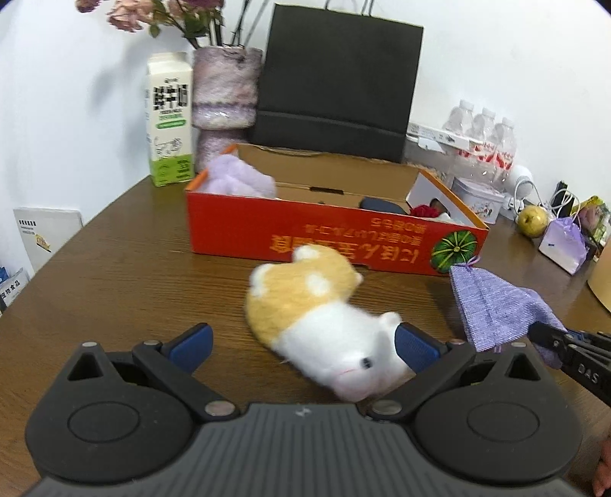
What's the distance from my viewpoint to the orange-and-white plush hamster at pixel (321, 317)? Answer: The depth is 16.7 centimeters.
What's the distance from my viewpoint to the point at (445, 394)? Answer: The depth is 6.0 centimeters.
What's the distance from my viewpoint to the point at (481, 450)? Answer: The depth is 3.8 centimeters.
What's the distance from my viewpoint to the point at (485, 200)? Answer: The depth is 45.9 centimeters.
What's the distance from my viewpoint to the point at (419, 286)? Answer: The depth is 28.4 centimeters.
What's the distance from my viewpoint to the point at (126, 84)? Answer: The depth is 46.6 centimeters.
